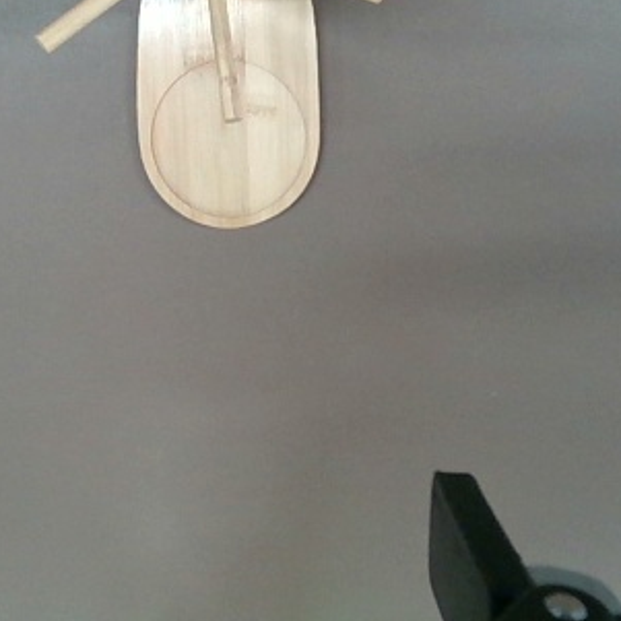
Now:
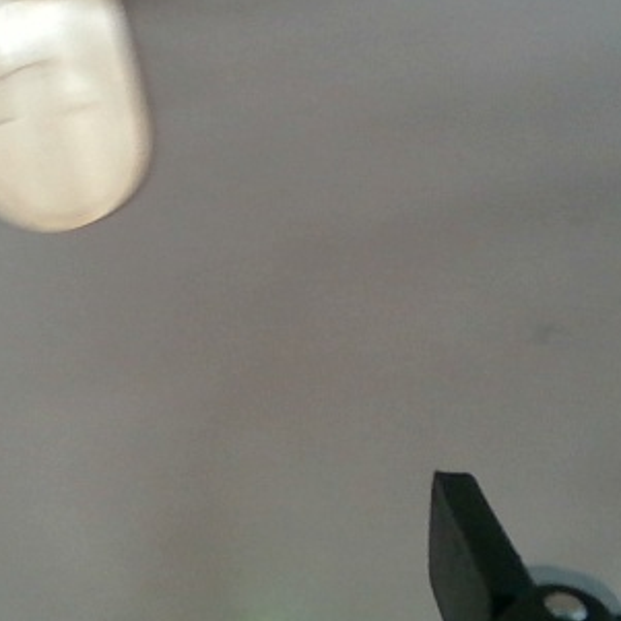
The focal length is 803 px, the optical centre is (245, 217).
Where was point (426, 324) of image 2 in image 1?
[554, 381]
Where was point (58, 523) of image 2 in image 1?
[152, 513]
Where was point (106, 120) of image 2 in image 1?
[283, 127]
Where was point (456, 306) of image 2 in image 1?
[589, 368]
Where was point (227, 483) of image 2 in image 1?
[326, 504]
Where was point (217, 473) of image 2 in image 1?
[318, 492]
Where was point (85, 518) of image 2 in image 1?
[179, 513]
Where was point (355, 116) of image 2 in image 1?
[527, 164]
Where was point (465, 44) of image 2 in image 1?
out of view
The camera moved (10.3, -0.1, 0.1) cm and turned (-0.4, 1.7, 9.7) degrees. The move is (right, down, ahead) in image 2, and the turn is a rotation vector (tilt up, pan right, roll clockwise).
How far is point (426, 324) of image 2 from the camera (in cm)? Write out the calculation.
Match in image 1: (554, 381)
Lens distortion: small
With the camera's turn undone = (554, 381) rotated by (0.4, -1.7, -9.7) degrees = (549, 322)
Disparity in x = 549 - 426 = 123 px
Pixels from centre = 549 - 245 = 304 px
Depth = (focal length * move right - pixels from centre * move ahead) / disparity = (803 * 10.3 - 304 * 0.1) / 123 = (8270.9 - 30.4) / 123 = 8240.5 / 123 = 67.0 cm
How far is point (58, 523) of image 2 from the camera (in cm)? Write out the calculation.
Match in image 1: (152, 513)
Lens distortion: small
With the camera's turn undone = (152, 513) rotated by (0.4, -1.7, -9.7) degrees = (179, 521)
Disparity in x = 179 - 58 = 121 px
Pixels from centre = 179 - 245 = -66 px
Depth = (focal length * move right - pixels from centre * move ahead) / disparity = (803 * 10.3 - (-66) * 0.1) / 121 = (8270.9 - (-6.6)) / 121 = 8277.5 / 121 = 68.4 cm
